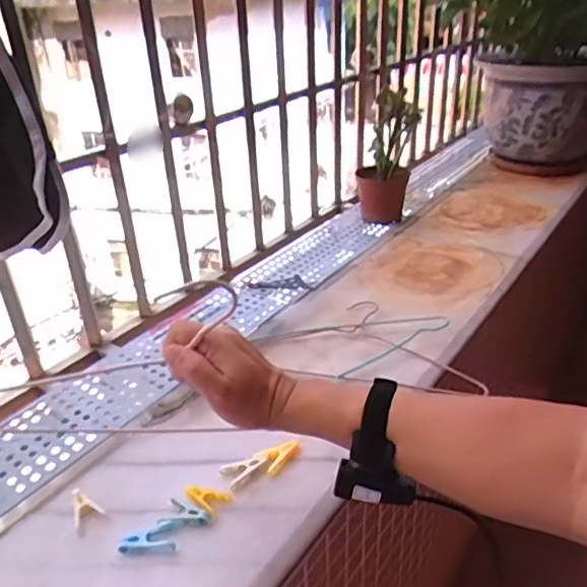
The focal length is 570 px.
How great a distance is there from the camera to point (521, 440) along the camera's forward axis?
17.01 inches

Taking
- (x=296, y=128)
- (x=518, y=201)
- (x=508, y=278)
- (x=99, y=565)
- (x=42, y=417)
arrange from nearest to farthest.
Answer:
(x=99, y=565) < (x=42, y=417) < (x=508, y=278) < (x=296, y=128) < (x=518, y=201)

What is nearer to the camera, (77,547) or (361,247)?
(77,547)

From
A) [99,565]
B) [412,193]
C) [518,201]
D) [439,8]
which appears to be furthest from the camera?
[439,8]

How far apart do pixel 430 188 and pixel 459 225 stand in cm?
41.4

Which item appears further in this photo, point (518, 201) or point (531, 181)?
point (531, 181)

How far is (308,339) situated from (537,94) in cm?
142.0

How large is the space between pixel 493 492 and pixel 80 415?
0.569 metres

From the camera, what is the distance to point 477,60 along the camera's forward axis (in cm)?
199.6

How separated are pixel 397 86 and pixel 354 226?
22.33 inches

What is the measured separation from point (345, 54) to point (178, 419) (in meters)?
1.074

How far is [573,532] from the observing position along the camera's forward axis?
1.372 ft

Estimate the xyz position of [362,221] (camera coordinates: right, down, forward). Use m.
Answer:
(0.175, -0.182, 1.441)

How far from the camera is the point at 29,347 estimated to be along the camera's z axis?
83.5 centimetres

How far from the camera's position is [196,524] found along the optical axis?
2.001 ft

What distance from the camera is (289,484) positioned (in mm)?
657

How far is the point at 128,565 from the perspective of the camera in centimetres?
57.2

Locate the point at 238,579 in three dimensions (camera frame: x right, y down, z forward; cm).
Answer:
(-5.5, 28.2, 55.8)

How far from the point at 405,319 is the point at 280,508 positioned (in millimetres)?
440

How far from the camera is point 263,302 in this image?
3.476 feet

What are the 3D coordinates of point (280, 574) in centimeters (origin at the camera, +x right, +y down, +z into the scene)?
(-1.3, 28.9, 58.3)

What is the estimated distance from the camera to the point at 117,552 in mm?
583

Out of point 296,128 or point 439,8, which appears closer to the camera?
point 296,128
